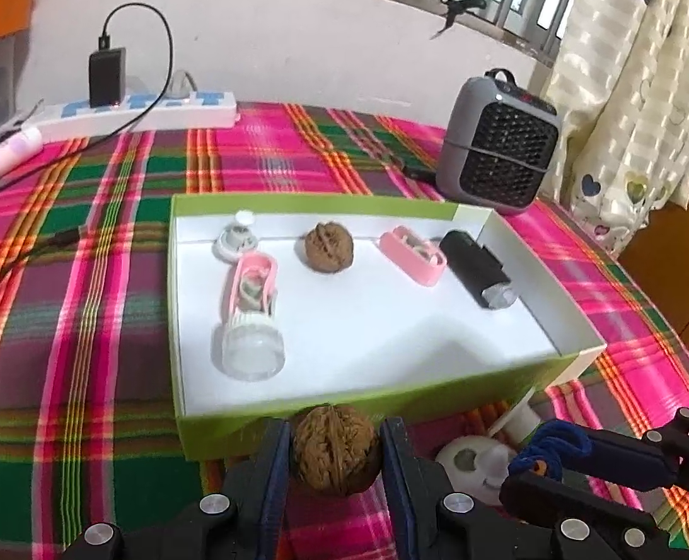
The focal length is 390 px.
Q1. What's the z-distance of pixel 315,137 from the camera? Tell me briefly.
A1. 429 mm or so.

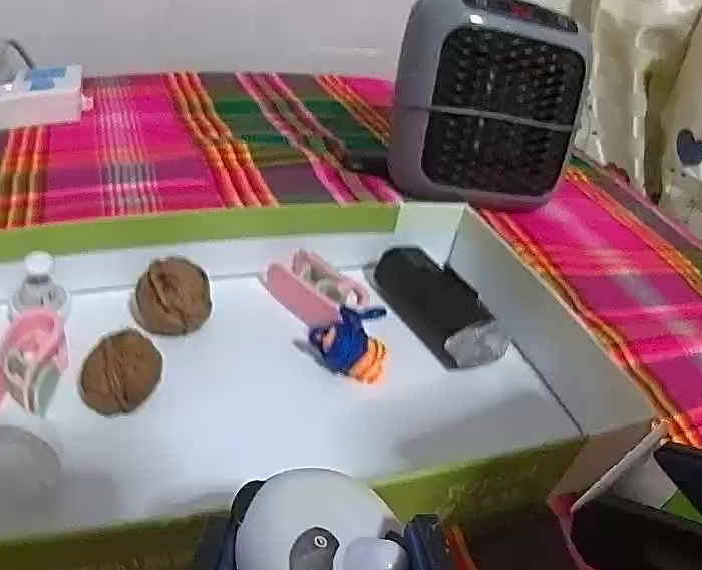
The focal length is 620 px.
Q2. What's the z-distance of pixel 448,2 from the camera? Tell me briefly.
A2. 315 mm or so.

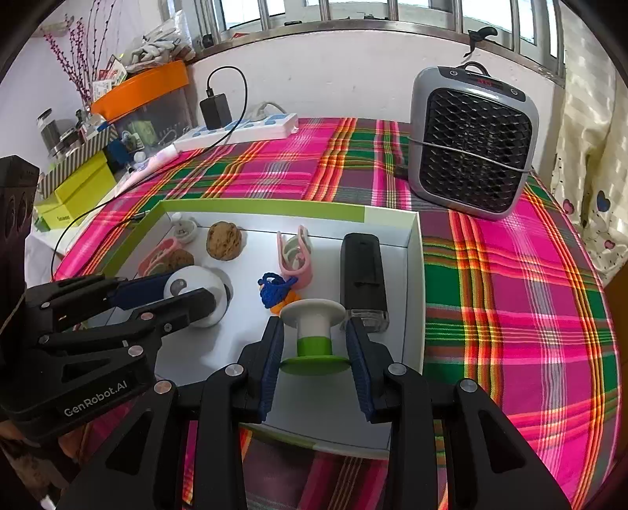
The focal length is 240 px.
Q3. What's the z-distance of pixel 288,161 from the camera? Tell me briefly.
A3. 292 mm or so.

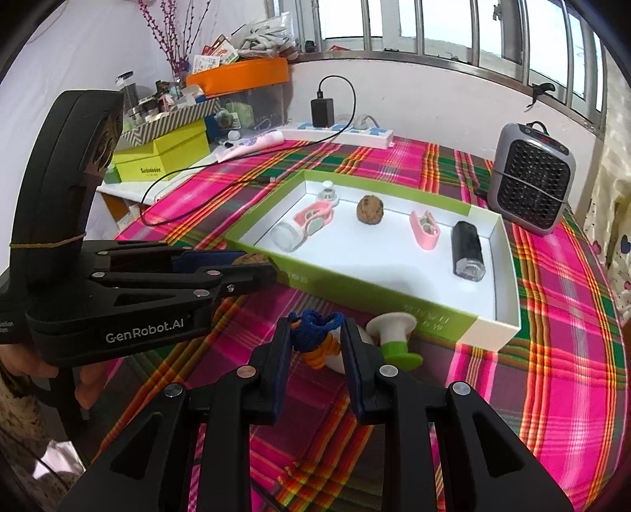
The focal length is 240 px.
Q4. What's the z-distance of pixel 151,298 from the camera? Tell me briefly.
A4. 80 mm or so.

